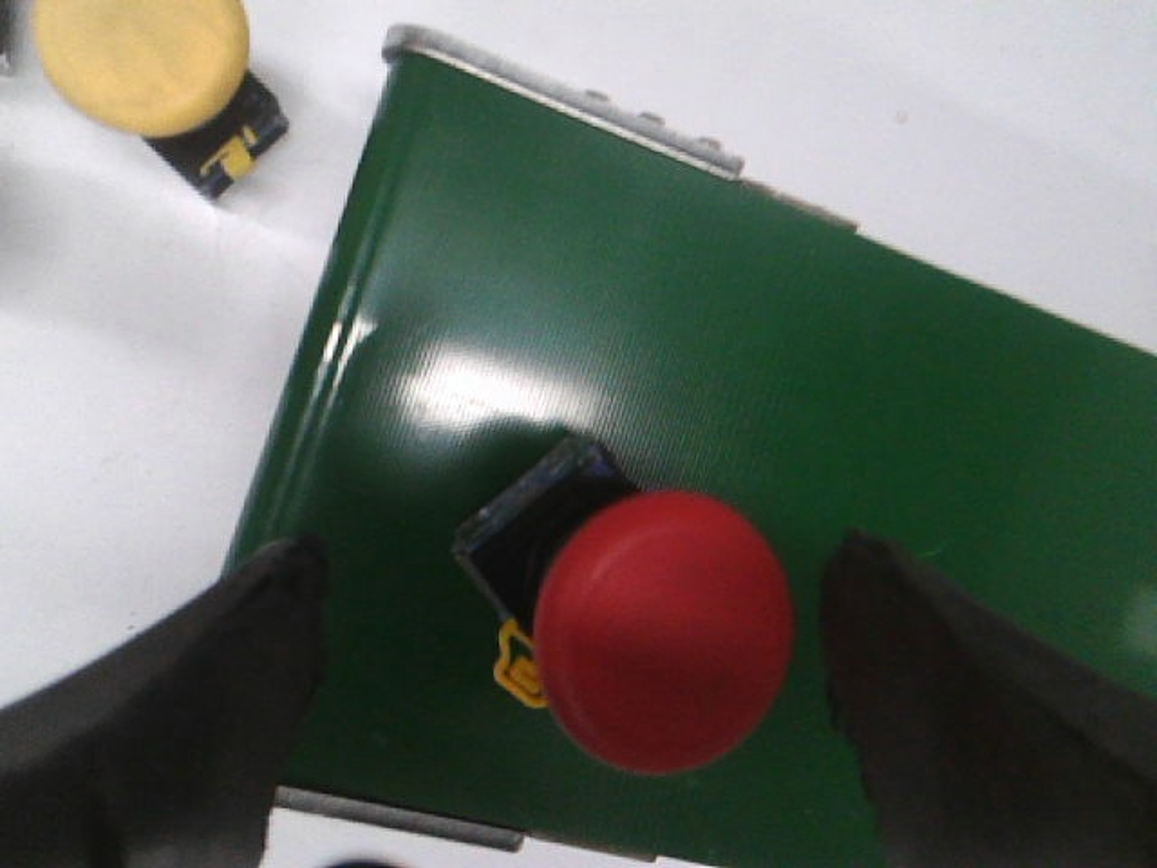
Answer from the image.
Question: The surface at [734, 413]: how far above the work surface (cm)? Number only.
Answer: 7.1

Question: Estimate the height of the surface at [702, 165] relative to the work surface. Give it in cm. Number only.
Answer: 7.1

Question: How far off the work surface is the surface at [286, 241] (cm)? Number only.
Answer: 0.0

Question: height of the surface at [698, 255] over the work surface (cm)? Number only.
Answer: 7.1

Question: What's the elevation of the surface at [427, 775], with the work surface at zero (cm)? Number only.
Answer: 7.2

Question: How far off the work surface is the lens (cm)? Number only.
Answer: 26.4

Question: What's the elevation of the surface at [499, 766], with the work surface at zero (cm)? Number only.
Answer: 7.2

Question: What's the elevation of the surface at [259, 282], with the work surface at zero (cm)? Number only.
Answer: 0.0

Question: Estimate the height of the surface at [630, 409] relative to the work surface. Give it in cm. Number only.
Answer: 7.1

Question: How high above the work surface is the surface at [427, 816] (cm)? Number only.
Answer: 7.2

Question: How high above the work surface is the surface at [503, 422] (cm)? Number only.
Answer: 7.1

